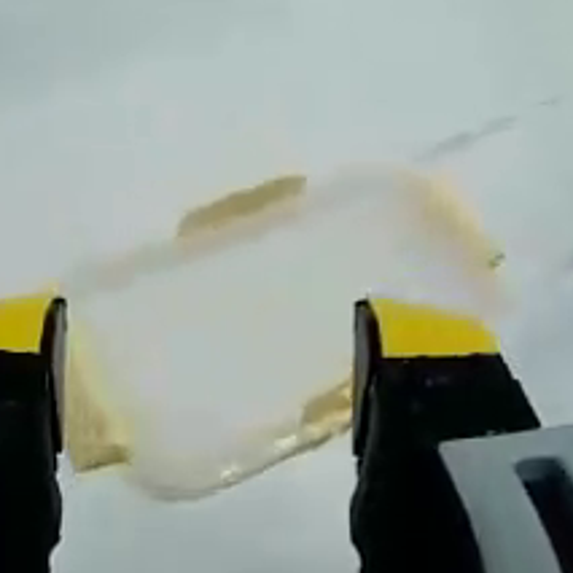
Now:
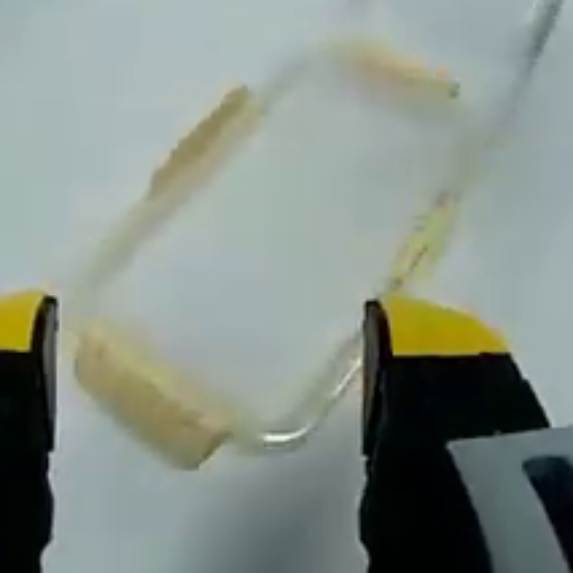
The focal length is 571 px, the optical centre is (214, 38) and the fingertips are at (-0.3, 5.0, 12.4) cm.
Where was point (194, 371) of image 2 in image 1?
[134, 391]
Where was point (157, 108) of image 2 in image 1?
[221, 169]
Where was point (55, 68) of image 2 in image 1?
[154, 102]
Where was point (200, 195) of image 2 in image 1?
[214, 256]
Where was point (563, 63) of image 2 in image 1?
out of view
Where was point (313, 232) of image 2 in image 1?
[301, 325]
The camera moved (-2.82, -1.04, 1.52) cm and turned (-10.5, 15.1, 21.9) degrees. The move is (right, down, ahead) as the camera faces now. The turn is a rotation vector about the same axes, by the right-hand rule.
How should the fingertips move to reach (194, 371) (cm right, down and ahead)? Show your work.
In image 1: (134, 391)
Lens distortion: too large to triangulate
Estimated depth: about 18.1 cm
Right of the camera: about -0.7 cm
Down from the camera: about 12.0 cm
From the fingertips = (right, down, depth) - fingertips = (-0.7, 12.0, 18.1) - (-0.3, 5.0, 12.4) = (-0.4, 7.0, 5.7) cm
Between the fingers? no
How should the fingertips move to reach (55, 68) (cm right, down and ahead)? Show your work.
In image 1: (154, 102)
Lens distortion: too large to triangulate
Estimated depth: about 30.8 cm
Right of the camera: about -8.8 cm
Down from the camera: about 1.7 cm
From the fingertips = (right, down, depth) - fingertips = (-8.8, 1.7, 30.8) - (-0.3, 5.0, 12.4) = (-8.5, -3.3, 18.4) cm
Between the fingers? no
